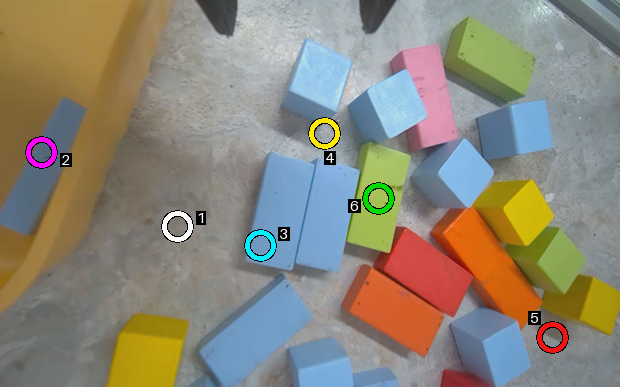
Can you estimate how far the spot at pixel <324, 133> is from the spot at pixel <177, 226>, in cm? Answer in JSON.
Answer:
{"estimate_cm": 10.6}
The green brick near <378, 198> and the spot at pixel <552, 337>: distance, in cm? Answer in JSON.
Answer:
{"estimate_cm": 18.8}
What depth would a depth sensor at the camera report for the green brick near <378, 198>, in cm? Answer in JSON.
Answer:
{"estimate_cm": 20.4}
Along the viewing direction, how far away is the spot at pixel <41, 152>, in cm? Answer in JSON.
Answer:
{"estimate_cm": 14.1}
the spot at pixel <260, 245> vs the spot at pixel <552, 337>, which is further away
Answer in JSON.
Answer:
{"estimate": "spot at pixel <552, 337>"}
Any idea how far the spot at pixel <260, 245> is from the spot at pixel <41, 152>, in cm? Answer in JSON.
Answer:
{"estimate_cm": 11.3}
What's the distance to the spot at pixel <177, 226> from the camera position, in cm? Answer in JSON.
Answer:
{"estimate_cm": 18.5}
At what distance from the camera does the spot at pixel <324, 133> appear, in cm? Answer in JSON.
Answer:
{"estimate_cm": 21.1}
